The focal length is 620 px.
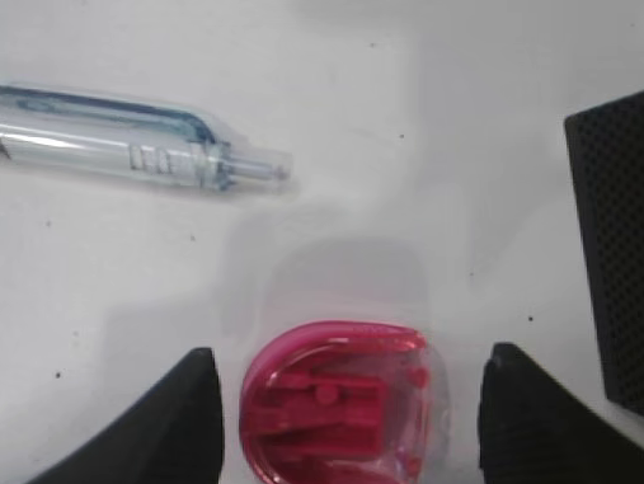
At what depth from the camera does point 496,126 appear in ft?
0.482

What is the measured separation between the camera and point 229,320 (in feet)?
0.462

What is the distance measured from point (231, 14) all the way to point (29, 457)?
10.5cm

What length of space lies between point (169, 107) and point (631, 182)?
0.100m

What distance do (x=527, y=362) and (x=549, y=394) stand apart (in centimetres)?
1.2

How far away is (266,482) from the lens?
129 mm

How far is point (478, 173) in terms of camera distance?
0.481 feet

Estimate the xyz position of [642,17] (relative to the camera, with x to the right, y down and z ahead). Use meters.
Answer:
(0.079, -0.055, 0.150)

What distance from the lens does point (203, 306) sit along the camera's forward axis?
0.460 feet

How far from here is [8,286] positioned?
0.136 m

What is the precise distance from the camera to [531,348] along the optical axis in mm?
149

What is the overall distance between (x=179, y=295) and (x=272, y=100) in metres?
0.048

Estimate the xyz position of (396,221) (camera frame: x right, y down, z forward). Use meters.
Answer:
(0.018, -0.005, 0.145)

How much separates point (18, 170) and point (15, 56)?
0.079 ft

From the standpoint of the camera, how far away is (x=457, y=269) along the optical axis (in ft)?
0.481

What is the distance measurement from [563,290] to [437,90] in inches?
2.25

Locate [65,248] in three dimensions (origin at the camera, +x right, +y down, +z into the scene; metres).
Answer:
(-0.055, 0.001, 0.137)

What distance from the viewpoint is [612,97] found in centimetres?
15.0
